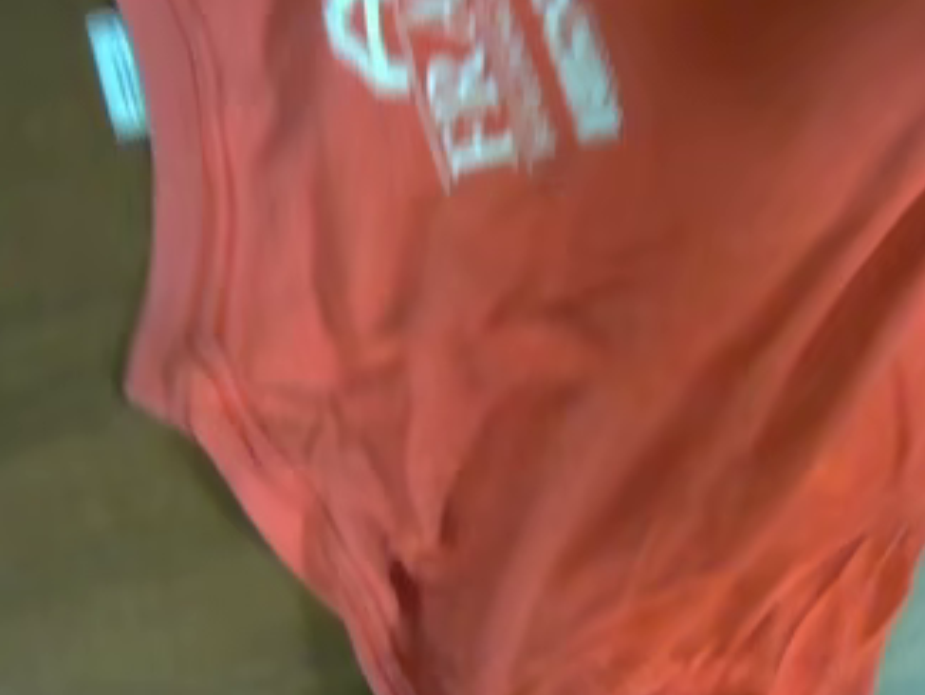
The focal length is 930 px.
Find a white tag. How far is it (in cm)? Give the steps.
Location: (115, 55)
Edge pixels: (102, 9), (134, 139)
Size in pixels = sqrt((134 - 102)^2 + (139 - 9)^2) = 134 px
Actual size: about 4.3 cm
Distance from the camera = focal length * actual size / size in pixels = 930 * 4.3 / 134 = 29.8 cm
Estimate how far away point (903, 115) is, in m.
0.354
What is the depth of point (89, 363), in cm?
27.8
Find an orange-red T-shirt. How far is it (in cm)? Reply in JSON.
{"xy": [721, 240], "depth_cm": 33.0}
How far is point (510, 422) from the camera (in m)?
0.300
